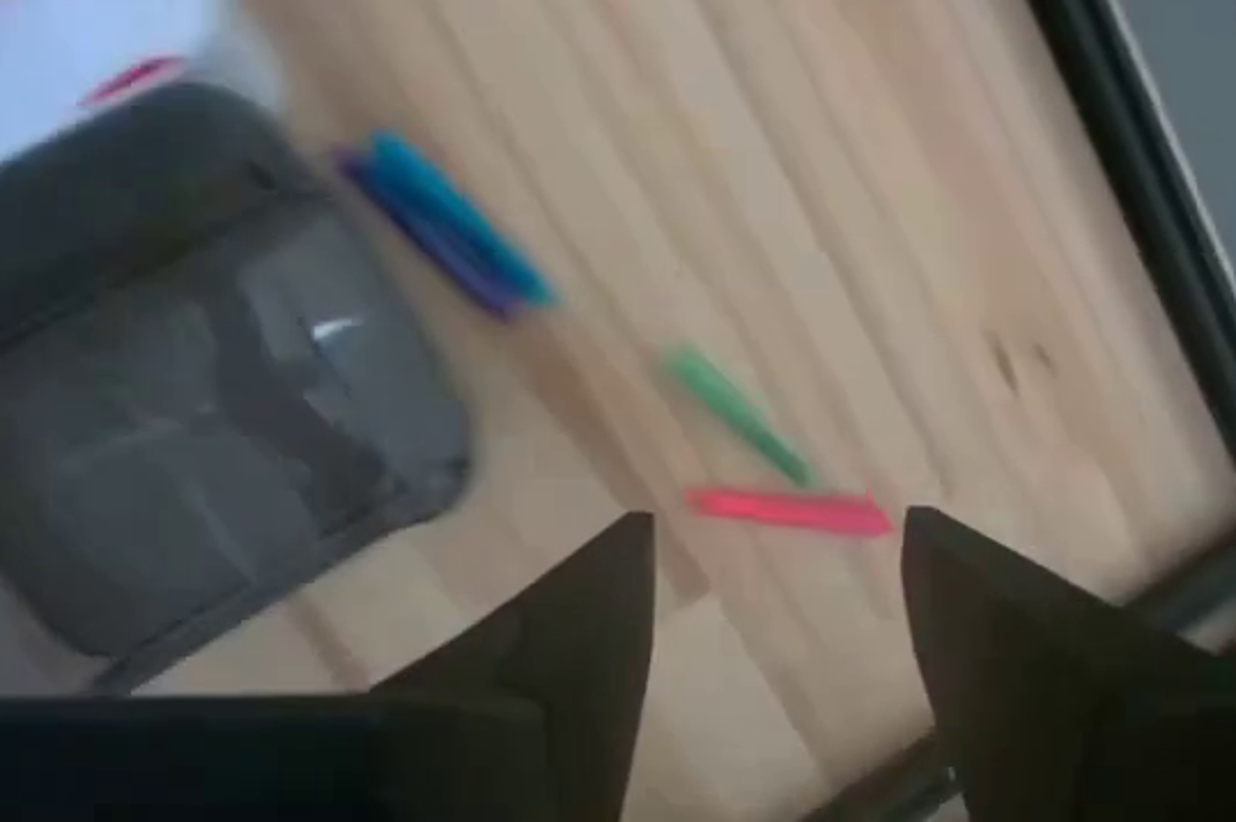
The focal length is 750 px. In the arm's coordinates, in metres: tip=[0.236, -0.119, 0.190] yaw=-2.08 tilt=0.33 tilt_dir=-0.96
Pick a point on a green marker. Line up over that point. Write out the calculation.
Green marker: pixel (685, 363)
Where the gripper would land: (665, 424)
Gap right in the image ≈ 0.009 m
Gap up in the image ≈ 0.025 m
Image right, in the arm's axes = (cos(yaw), sin(yaw)) = (cos(-2.08), sin(-2.08)) = (-0.487, -0.873)
Image up, in the arm's axes = (-sin(yaw), cos(yaw)) = (0.873, -0.487)
Move = gap right × image right + gap up × image up = 0.009 × (-0.487, -0.873) + 0.025 × (0.873, -0.487) = (0.017, -0.020) m
Goal = tip + move = (0.236, -0.119) + (0.017, -0.020) = (0.253, -0.139) m
Distance to move = √(0.017² + (-0.020)²) = 0.026 m
Lined up to begin with (within 0.02 m)? 0.026 ≥ 0.02, so no
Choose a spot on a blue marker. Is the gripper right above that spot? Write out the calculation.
Blue marker: pixel (400, 166)
Where the gripper would land: (665, 424)
Gap right in the image ≈ -0.101 m
Gap up in the image ≈ 0.099 m
Image right, in the arm's axes = (cos(yaw), sin(yaw)) = (cos(-2.08), sin(-2.08)) = (-0.487, -0.873)
Image up, in the arm's axes = (-sin(yaw), cos(yaw)) = (0.873, -0.487)
Move = gap right × image right + gap up × image up = -0.101 × (-0.487, -0.873) + 0.099 × (0.873, -0.487) = (0.136, 0.040) m
Goal = tip + move = (0.236, -0.119) + (0.136, 0.040) = (0.372, -0.079) m
Distance to move = √(0.136² + 0.040²) = 0.142 m
Lined up (within 0.02 m)? 0.142 ≥ 0.02, so no
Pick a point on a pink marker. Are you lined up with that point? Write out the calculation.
Pink marker: pixel (828, 513)
Where the gripper would land: (665, 424)
Gap right in the image ≈ 0.073 m
Gap up in the image ≈ -0.041 m
Image right, in the arm's axes = (cos(yaw), sin(yaw)) = (cos(-2.08), sin(-2.08)) = (-0.487, -0.873)
Image up, in the arm's axes = (-sin(yaw), cos(yaw)) = (0.873, -0.487)
Move = gap right × image right + gap up × image up = 0.073 × (-0.487, -0.873) + (-0.041) × (0.873, -0.487) = (-0.071, -0.044) m
Goal = tip + move = (0.236, -0.119) + (-0.071, -0.044) = (0.165, -0.163) m
Distance to move = √((-0.071)² + (-0.044)²) = 0.084 m
Lined up (within 0.02 m)? 0.084 ≥ 0.02, so no
